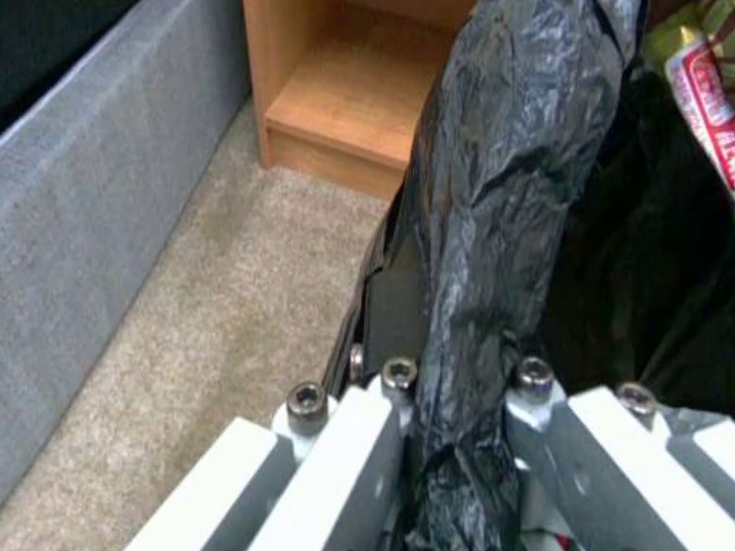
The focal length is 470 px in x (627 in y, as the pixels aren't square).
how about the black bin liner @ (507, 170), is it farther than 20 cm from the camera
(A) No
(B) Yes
A

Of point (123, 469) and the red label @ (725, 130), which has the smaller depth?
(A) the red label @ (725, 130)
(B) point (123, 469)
A

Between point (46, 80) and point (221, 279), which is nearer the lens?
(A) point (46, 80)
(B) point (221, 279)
A

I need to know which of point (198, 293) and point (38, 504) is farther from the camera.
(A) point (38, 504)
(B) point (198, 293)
B

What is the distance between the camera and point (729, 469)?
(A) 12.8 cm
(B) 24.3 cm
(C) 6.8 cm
C

